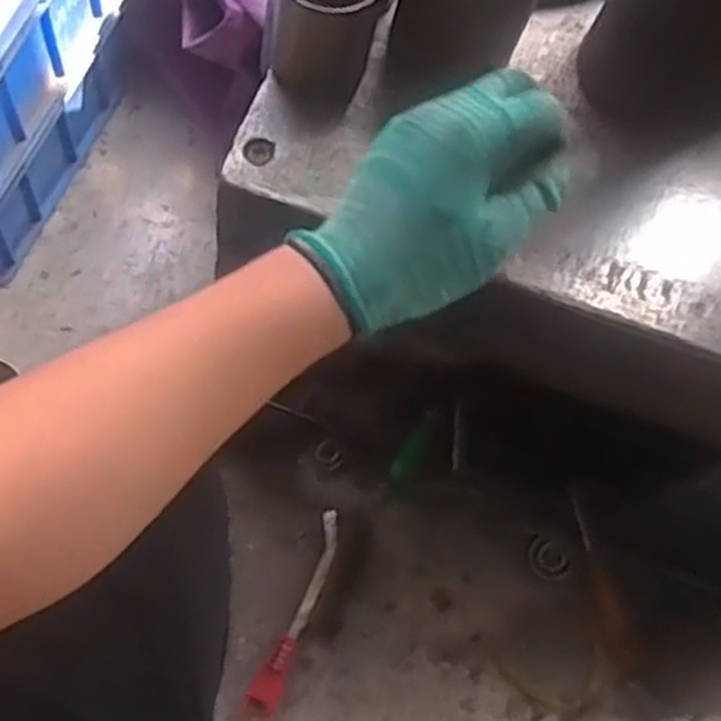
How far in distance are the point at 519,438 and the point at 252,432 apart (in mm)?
285

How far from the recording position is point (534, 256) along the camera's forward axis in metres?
0.58

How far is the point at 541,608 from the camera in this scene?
94.1cm

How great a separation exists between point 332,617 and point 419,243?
23.41 inches

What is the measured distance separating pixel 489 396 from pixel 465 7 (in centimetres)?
46.1

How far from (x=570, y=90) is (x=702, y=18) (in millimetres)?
106

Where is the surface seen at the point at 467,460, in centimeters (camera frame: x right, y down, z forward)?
(10.8, 10.7, 94.5)

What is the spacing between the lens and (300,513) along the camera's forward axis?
0.93 metres

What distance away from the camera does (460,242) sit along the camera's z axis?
15.54 inches

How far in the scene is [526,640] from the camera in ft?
3.07

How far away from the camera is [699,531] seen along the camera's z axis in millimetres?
920

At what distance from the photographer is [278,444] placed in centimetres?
93.7

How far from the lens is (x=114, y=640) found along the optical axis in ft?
1.43

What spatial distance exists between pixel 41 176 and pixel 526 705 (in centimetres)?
79.3

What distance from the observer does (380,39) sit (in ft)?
2.04

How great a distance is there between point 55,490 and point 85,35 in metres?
0.74

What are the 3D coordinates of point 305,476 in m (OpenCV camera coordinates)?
(-0.064, 0.127, 0.938)

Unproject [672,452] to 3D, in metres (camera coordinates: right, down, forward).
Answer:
(0.301, 0.092, 0.911)
